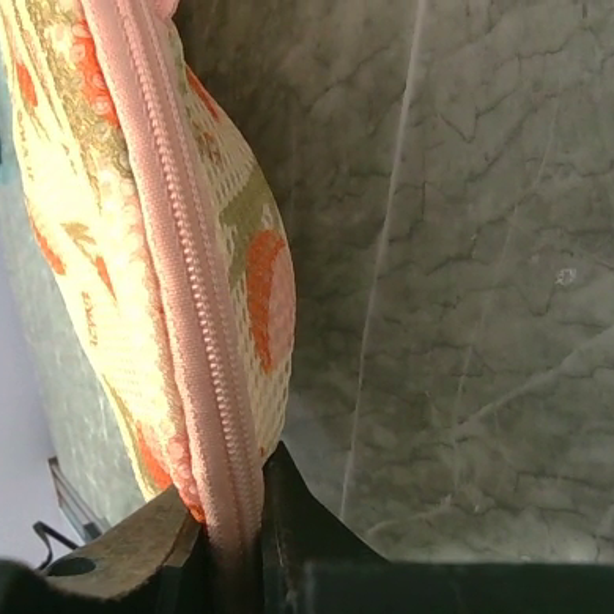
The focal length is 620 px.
| L/R of the pink zipper track near (x=126, y=30) w.r.t. gripper | left |
| the bag near (x=155, y=213) lateral displacement from the jaws | left 12 millimetres |
| the pink zipper track near (x=126, y=30) forward distance from tips along the tool axis | 19 millimetres |
